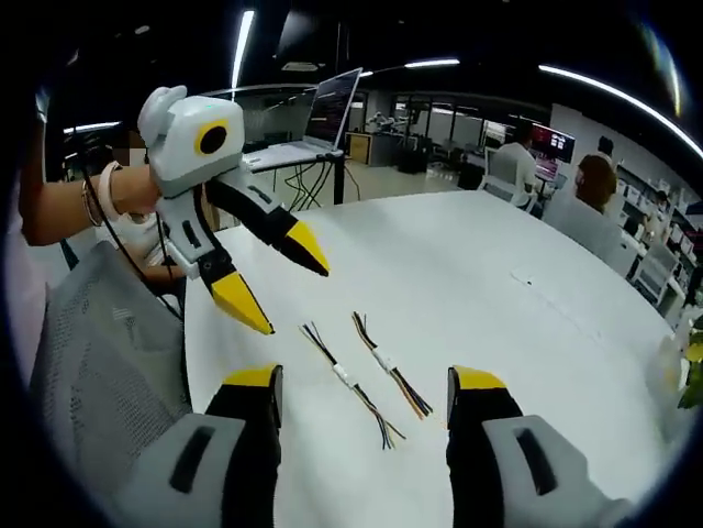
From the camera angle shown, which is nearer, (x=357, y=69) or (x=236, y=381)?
(x=236, y=381)

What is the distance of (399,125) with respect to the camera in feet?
14.081

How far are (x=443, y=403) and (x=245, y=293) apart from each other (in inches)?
8.64

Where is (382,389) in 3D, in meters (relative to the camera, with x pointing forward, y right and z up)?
(0.219, 0.024, -0.133)

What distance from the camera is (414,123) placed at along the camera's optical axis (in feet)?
14.221

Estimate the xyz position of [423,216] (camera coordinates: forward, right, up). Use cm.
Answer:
(61.8, 17.6, 13.6)

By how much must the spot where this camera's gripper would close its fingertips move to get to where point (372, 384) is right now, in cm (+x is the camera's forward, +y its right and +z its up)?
(9.6, 0.2, -7.3)

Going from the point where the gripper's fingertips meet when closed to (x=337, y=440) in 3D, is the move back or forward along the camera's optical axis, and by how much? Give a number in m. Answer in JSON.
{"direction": "forward", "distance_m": 0.042}

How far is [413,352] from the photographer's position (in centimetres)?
26.1

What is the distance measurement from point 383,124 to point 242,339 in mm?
5182

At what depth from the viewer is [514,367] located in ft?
0.765

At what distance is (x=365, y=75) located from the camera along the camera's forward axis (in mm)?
4069

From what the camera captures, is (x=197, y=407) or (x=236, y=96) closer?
(x=197, y=407)

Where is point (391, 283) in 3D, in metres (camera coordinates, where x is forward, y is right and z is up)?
(0.369, 0.050, -0.029)

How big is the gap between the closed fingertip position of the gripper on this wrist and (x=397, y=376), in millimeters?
126

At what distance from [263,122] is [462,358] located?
554.1 centimetres

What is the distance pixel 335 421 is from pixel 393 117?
5499mm

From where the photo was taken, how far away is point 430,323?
300mm

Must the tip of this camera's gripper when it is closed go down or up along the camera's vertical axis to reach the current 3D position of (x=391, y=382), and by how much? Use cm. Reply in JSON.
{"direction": "down", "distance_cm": 7.2}

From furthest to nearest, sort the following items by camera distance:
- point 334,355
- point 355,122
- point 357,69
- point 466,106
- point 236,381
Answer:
point 355,122
point 466,106
point 357,69
point 334,355
point 236,381

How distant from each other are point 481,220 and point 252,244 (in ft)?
2.125

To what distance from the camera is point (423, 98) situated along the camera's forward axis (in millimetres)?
4030

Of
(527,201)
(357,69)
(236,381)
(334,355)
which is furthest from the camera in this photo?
(527,201)

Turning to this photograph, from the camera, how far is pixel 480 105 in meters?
3.358

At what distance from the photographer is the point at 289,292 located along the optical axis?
0.335 m

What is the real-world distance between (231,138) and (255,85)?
5765mm

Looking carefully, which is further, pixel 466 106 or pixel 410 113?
pixel 410 113
